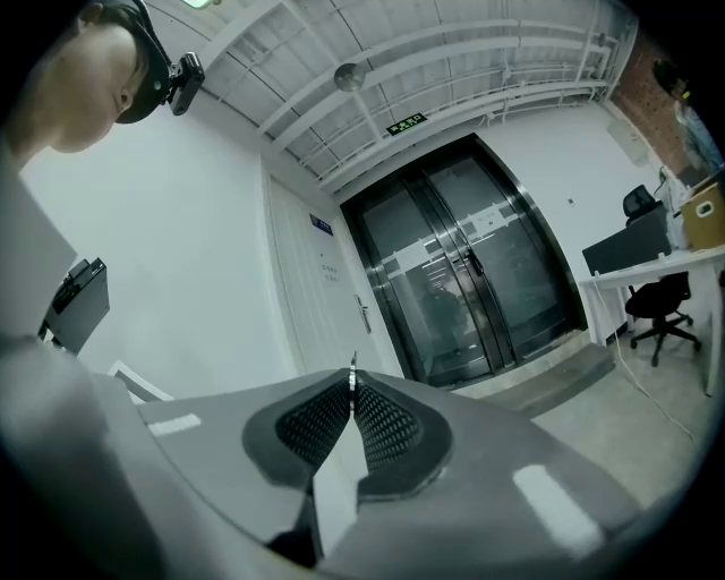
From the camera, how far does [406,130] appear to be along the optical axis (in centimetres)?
103.1

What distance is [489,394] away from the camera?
1173 mm

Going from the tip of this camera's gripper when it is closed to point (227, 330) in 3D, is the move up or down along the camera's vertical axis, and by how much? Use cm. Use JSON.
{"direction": "down", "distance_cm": 8.2}

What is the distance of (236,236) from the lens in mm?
591

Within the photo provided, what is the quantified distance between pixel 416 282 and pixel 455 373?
99.2 cm

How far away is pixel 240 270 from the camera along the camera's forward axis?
0.563 m

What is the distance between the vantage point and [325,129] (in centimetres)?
124.3

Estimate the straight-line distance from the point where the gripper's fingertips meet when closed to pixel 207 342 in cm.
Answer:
50.9

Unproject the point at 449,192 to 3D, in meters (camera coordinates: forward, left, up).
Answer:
(1.579, -0.955, 1.017)

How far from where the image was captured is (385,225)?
6.158 feet

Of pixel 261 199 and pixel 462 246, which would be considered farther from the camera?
pixel 462 246

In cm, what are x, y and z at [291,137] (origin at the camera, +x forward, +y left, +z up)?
(108.5, 56.6, 122.9)

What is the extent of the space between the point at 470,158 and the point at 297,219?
2016 mm

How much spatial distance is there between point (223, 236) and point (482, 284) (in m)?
1.876

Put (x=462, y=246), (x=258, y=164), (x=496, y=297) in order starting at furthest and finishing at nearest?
(x=462, y=246) > (x=496, y=297) > (x=258, y=164)

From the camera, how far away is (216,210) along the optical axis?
532 mm

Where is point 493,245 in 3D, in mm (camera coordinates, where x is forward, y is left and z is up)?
(1369, -1273, 395)

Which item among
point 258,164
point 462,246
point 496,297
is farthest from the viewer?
point 462,246

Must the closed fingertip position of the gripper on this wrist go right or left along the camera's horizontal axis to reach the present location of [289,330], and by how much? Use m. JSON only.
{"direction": "left", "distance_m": 0.274}

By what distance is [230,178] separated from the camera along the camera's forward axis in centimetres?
63.2

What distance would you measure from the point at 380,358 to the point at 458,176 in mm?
2041

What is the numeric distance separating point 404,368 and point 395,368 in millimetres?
157

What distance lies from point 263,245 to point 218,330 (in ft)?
1.391

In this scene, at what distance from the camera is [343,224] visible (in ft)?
6.040

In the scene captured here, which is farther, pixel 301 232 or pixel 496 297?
pixel 496 297

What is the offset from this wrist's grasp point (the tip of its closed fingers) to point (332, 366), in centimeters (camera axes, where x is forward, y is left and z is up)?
(72.2, 13.7, -36.2)

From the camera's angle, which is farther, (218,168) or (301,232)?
(301,232)
